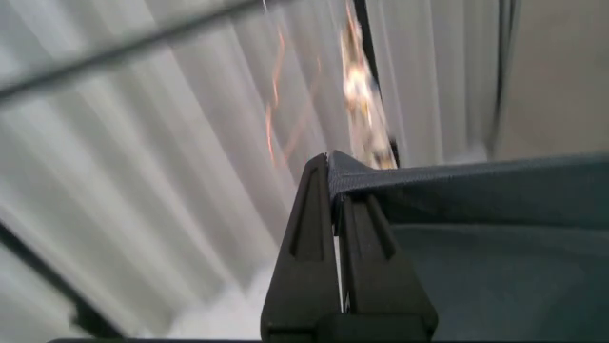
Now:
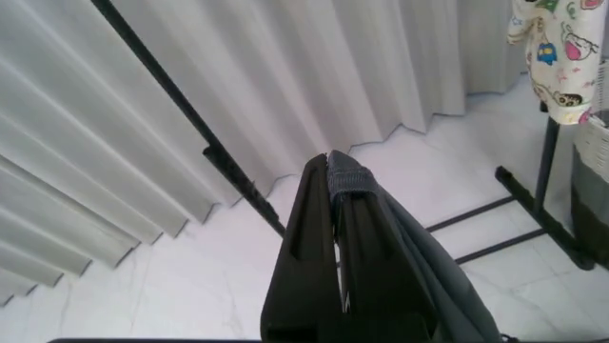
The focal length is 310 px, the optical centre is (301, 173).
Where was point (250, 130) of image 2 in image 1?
[143, 263]
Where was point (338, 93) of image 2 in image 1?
[235, 219]
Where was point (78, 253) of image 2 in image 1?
out of view
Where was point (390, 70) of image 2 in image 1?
[282, 195]
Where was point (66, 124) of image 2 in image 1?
out of view
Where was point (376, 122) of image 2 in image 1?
[275, 242]
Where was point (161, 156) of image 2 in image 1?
[21, 309]
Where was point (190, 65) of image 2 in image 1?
[73, 204]
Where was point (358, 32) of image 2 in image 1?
[248, 166]
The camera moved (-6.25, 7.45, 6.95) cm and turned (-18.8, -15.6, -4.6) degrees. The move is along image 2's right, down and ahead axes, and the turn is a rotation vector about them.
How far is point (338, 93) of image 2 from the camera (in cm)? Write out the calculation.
In image 1: (235, 219)
Lens distortion: small
With the camera's turn undone = (235, 219) rotated by (18.8, 15.6, 4.6) degrees = (322, 114)
Parallax in y = 114 - 93 = 21 px
Pixels from centre = 114 - 173 = -59 px
Depth = (focal length * move down - pixels from centre * move ahead) / parallax = (310 * 7.45 - (-59) * 6.95) / 21 = (2309.5 - (-410.05)) / 21 = 2719.55 / 21 = 129.5 cm
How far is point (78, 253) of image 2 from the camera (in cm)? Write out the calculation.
In image 1: out of view, so can't triangulate
Depth ≈ 168.3 cm
